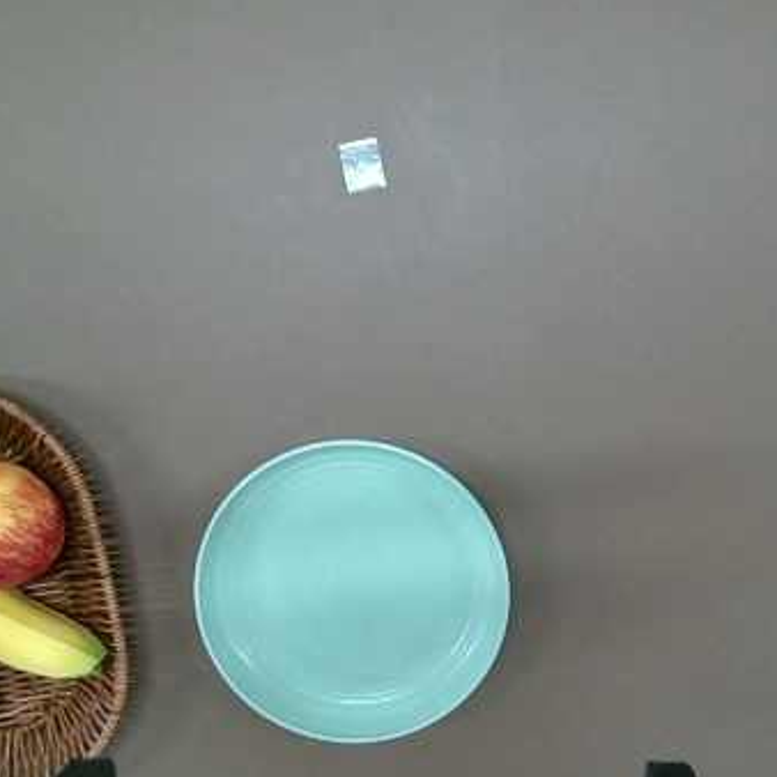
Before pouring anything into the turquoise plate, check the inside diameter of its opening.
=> 7.3 in.
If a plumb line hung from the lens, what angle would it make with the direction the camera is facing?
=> 7°.
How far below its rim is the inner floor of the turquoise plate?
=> 0.8 in.
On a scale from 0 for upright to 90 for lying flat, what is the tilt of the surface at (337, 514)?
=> 89°.
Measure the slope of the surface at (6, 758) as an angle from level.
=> 26°.
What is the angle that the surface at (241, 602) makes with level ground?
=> 28°.
